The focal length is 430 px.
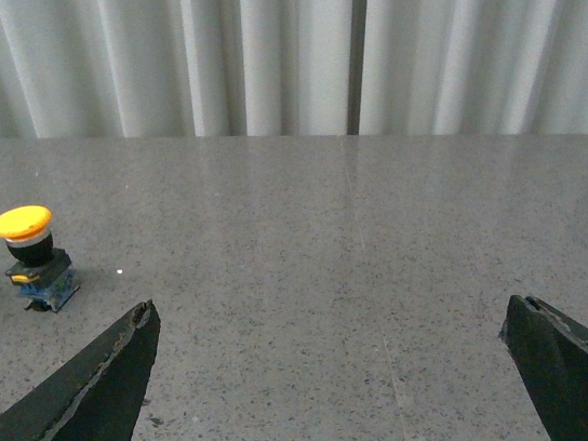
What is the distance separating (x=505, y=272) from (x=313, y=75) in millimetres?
415

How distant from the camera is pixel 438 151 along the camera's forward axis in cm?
60.2

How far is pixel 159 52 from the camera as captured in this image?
0.657 meters

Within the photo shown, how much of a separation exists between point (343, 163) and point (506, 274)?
26.0 cm

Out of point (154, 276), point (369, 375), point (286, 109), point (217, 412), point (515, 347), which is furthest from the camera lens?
point (286, 109)

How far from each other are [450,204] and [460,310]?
0.560 feet

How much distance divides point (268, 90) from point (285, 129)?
0.074 metres

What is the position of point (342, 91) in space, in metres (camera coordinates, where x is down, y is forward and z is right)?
(-0.197, 0.654, 0.073)

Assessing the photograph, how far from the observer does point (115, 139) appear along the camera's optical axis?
650 mm

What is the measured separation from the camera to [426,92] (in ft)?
2.185

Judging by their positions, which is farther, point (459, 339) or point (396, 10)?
point (396, 10)

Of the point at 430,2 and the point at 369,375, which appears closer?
the point at 369,375

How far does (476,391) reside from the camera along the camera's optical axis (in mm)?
268

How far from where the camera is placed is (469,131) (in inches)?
27.24

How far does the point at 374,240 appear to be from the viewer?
1.354ft

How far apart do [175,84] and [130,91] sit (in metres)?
0.074

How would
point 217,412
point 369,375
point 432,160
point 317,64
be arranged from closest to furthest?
point 217,412 < point 369,375 < point 432,160 < point 317,64

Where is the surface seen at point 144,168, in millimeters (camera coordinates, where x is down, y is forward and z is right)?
(-69, 562, -197)

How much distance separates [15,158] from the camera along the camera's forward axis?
1.940ft

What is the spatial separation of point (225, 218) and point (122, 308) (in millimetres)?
149

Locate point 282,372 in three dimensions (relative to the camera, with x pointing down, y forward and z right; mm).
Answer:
(99, 281, -7)

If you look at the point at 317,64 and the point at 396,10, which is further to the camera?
the point at 317,64

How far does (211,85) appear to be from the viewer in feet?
2.163
